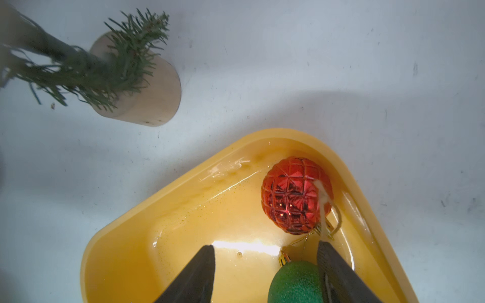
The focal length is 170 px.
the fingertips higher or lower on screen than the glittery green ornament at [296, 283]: Higher.
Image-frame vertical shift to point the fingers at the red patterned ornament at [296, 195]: Up.
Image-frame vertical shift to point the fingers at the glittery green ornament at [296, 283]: Down.
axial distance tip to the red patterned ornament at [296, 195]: 3.3 centimetres.
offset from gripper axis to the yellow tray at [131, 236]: Left 12.3 centimetres, down 5.7 centimetres.
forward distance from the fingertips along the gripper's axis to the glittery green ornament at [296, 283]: 1.3 centimetres.
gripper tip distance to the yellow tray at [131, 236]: 14.7 centimetres.
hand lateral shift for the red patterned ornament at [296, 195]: Right 2.8 centimetres.
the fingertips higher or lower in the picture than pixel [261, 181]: Lower.
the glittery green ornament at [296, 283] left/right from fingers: Right 3.1 centimetres.
